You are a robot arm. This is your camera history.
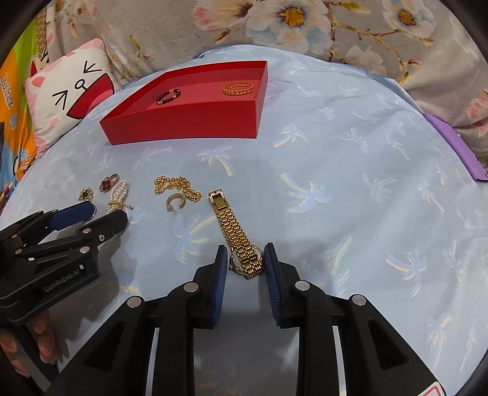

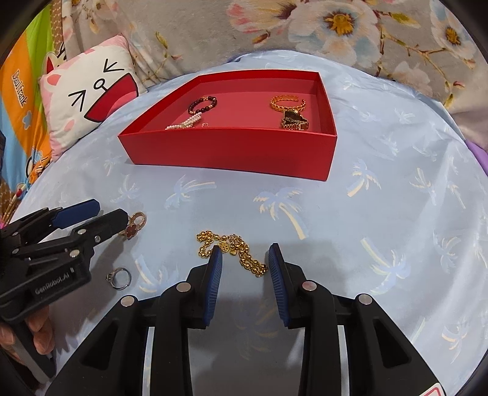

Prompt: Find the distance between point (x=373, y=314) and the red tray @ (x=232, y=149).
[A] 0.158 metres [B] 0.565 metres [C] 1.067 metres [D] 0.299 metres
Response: [A]

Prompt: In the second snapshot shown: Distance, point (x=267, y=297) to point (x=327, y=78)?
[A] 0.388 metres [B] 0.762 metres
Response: [A]

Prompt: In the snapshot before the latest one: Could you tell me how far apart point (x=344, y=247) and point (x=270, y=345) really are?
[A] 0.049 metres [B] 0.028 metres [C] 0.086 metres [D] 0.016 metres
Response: [C]

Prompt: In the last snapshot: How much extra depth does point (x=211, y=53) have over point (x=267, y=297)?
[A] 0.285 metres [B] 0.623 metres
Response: [A]

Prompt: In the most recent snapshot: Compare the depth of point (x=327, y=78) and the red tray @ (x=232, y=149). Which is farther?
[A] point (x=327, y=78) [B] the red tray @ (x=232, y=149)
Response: [A]

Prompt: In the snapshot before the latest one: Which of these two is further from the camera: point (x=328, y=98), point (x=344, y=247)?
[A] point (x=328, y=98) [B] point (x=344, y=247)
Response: [A]

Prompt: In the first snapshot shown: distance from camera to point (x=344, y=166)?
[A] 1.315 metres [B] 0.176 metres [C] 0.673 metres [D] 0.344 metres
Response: [B]

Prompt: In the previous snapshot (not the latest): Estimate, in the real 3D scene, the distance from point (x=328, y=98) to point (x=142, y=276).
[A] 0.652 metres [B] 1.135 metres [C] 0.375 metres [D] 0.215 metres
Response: [C]

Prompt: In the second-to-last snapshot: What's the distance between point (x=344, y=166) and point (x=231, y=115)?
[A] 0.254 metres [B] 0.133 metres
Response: [B]

